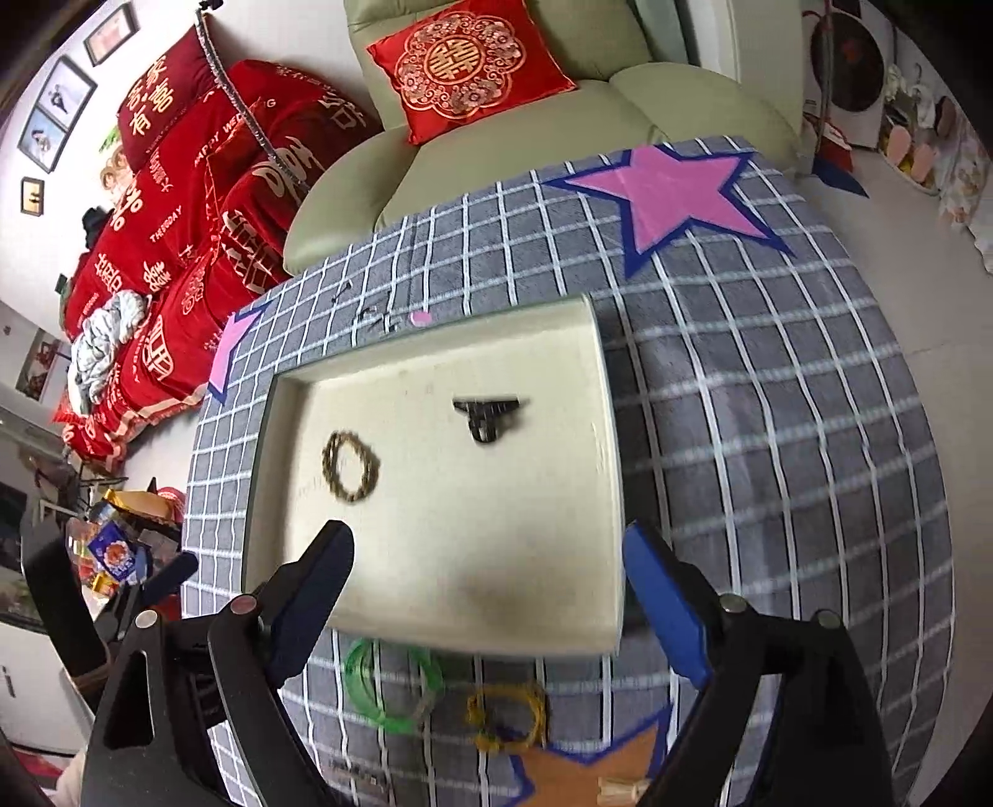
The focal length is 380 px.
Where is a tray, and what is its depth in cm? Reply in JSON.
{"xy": [491, 550], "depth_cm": 22.7}
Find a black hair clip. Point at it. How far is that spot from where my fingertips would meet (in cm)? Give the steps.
Where the fingertips would meet: at (489, 529), depth: about 12.9 cm
Black hair clip: at (484, 413), depth: about 24.9 cm
Forward = object depth - fingertip depth = 24.9 - 12.9 = 12.0 cm
Right of the fingertips: about -0.3 cm
Down from the fingertips: about -4.4 cm
Straight-line distance = sqrt(forward^2 + right^2 + down^2) = sqrt(12.0^2 + (-0.3)^2 + (-4.4)^2) = 12.8 cm
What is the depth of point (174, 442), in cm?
155.0
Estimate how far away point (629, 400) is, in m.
0.23
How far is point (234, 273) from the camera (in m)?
0.83
